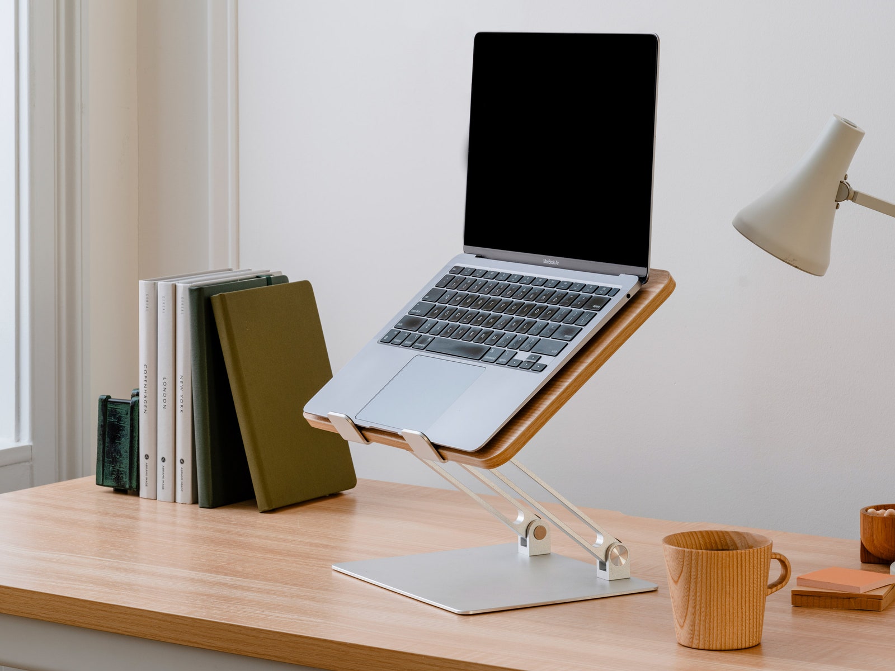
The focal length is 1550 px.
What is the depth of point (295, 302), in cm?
170.7
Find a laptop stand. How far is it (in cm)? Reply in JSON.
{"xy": [530, 525], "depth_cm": 144.3}
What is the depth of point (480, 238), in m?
1.470
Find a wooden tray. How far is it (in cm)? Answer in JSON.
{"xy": [551, 390], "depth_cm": 130.5}
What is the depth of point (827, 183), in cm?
131.9
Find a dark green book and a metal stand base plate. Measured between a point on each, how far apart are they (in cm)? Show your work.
Dark green book: pixel (217, 402), depth ≈ 163.4 cm
Metal stand base plate: pixel (489, 578), depth ≈ 137.0 cm
Offset across the image ≈ 31.4 cm
Depth offset = 163.4 - 137.0 = 26.4 cm
Distance = √(offset across the image² + depth offset²) = √(31.4² + 26.4²) = 41.0 cm
